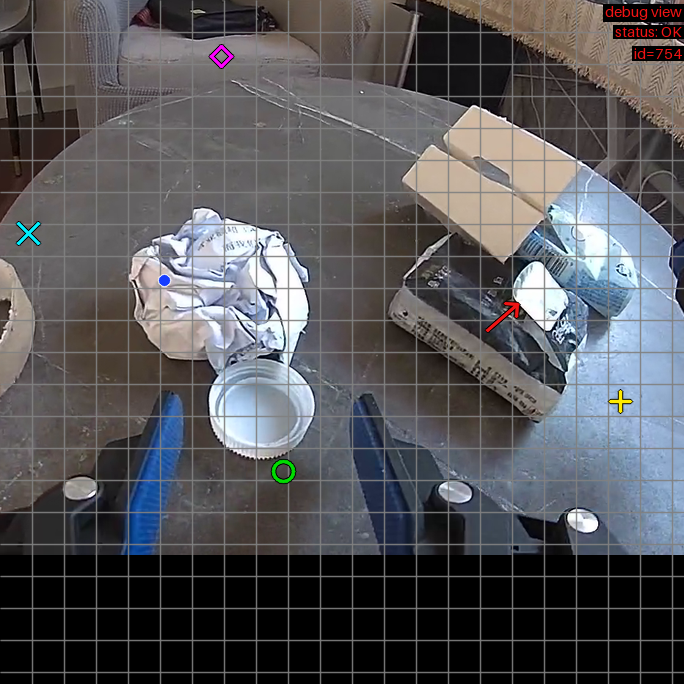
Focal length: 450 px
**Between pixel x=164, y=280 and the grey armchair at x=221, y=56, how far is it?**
37.2 in or so.

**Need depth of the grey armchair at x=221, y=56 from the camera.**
The depth is 35.5 in.

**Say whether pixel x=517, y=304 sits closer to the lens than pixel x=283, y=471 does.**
Nope.

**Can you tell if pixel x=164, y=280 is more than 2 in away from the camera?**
Yep.

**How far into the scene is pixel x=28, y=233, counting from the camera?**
The depth is 6.6 in.

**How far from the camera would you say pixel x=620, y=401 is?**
Its depth is about 6.8 in.

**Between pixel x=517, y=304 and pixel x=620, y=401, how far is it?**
It comes to 3.2 in.

